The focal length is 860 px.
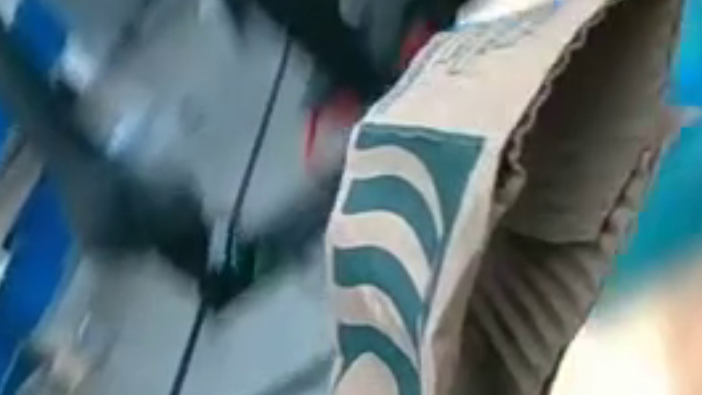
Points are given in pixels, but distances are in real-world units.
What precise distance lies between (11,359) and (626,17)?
3.754 meters

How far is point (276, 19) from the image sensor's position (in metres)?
0.582

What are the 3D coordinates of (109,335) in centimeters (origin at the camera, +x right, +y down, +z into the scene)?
(-104.0, 59.8, 364.8)

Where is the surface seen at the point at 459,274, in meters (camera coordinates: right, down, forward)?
(0.014, 0.010, 0.109)

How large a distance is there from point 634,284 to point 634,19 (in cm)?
30.2

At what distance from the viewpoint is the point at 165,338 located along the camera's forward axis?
3132 mm

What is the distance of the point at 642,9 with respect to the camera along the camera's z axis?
0.417 feet

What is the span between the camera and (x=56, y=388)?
11.830ft

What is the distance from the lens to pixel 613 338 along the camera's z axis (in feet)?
1.294

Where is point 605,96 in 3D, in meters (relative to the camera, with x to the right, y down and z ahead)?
(0.038, -0.014, 0.130)

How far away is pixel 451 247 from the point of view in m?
0.112

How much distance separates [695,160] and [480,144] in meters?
0.300

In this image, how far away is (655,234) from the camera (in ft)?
1.299

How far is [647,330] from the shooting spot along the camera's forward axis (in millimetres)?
382

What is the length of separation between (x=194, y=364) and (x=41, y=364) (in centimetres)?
115.9

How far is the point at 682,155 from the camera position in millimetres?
387
